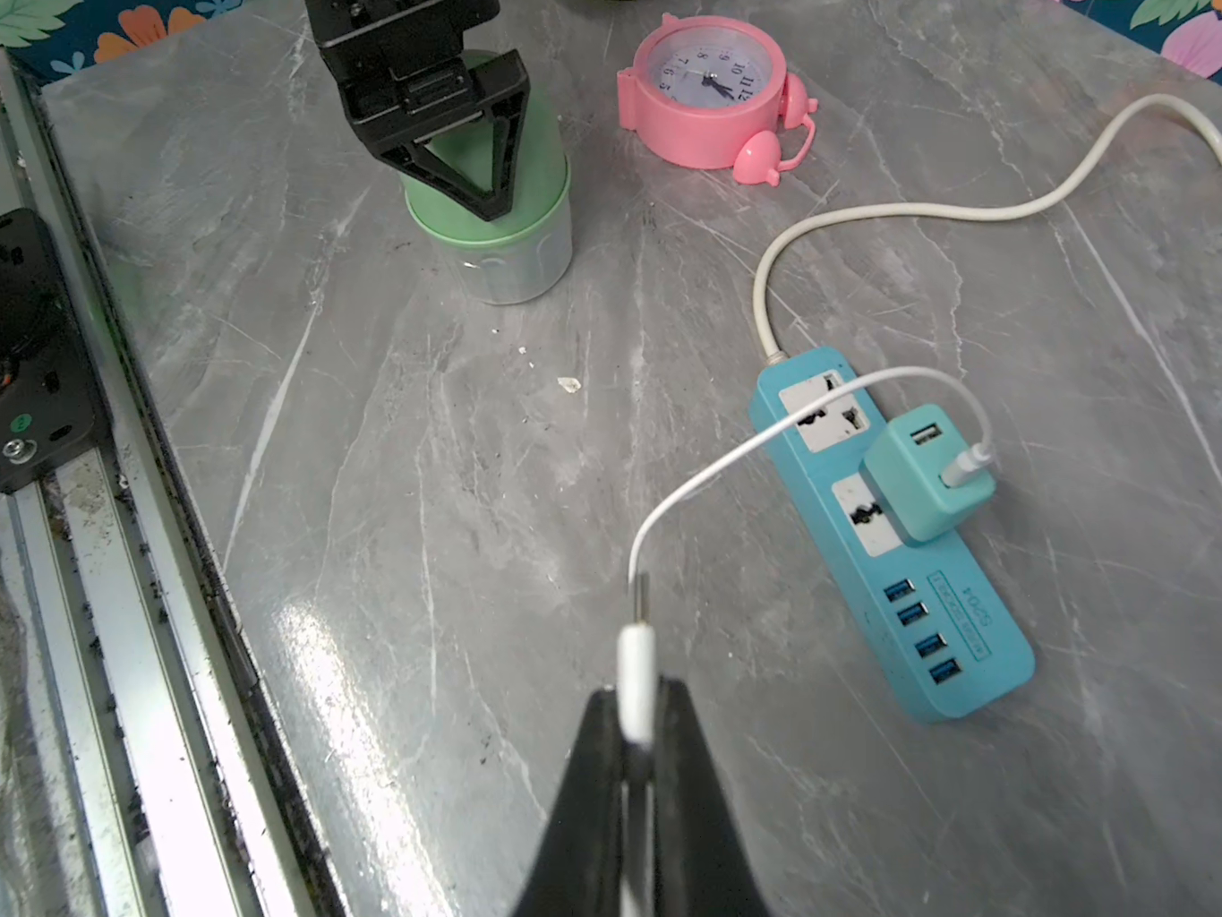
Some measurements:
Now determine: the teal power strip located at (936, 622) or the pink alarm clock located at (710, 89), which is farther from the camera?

The pink alarm clock.

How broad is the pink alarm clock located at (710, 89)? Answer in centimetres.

Roughly 13.9 centimetres.

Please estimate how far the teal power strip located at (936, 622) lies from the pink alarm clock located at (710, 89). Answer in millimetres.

Roughly 331 millimetres.

